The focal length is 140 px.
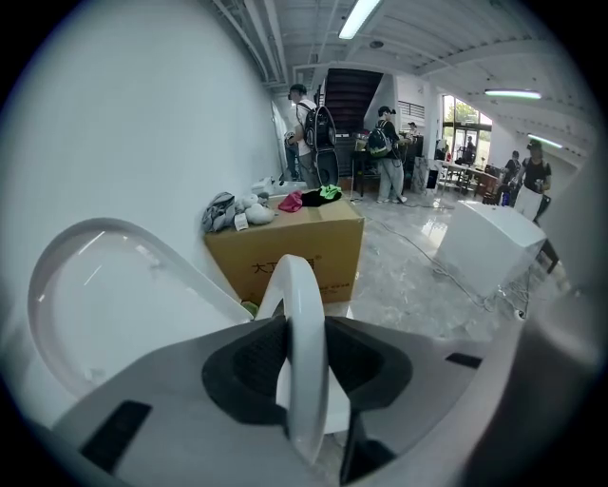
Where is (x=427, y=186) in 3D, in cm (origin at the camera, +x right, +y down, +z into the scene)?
(299.5, -138.7, 268.2)

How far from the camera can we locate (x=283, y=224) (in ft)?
2.231

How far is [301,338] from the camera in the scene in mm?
96

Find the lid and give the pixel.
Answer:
(94, 304)

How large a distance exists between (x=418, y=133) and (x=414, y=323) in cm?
444.9

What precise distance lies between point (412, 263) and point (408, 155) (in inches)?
128.21

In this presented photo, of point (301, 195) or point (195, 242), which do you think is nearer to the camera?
point (195, 242)

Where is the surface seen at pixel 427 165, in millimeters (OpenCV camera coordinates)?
(2812, -1798, 2391)

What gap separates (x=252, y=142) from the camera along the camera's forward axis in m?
1.522

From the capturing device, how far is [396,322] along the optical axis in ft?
2.678

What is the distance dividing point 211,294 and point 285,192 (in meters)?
1.977

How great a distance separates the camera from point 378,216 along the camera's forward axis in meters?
2.072

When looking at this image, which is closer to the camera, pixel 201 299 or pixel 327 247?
pixel 201 299

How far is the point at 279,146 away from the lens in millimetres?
3756

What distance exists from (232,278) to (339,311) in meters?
0.776

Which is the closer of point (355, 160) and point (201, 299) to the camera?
point (201, 299)

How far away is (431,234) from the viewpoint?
61.10 inches

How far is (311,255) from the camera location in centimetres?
74.4

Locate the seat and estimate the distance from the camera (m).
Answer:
[302,314], 0.104 m
